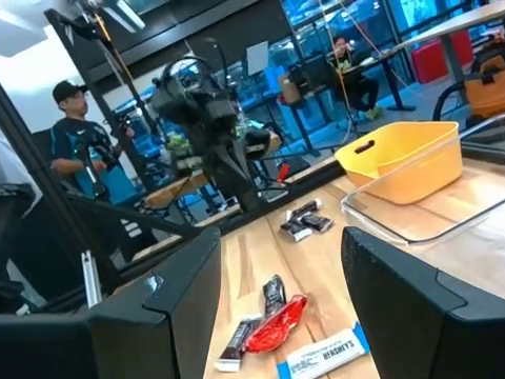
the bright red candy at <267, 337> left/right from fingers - left 2 mm
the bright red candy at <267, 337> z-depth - 367 mm
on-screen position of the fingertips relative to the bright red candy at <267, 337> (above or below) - above
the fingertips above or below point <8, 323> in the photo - above
